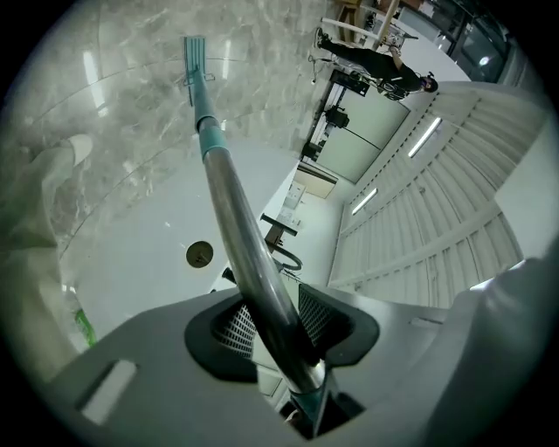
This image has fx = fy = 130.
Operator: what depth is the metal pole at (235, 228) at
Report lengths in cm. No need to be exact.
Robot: 10 cm
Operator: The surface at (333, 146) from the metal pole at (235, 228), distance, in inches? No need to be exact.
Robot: 221 in
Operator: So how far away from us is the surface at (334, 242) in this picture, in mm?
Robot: 4665 mm
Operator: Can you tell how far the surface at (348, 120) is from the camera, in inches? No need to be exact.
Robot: 134 in
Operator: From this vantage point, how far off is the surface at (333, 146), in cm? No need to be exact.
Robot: 440 cm
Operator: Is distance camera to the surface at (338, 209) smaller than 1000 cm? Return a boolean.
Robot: true
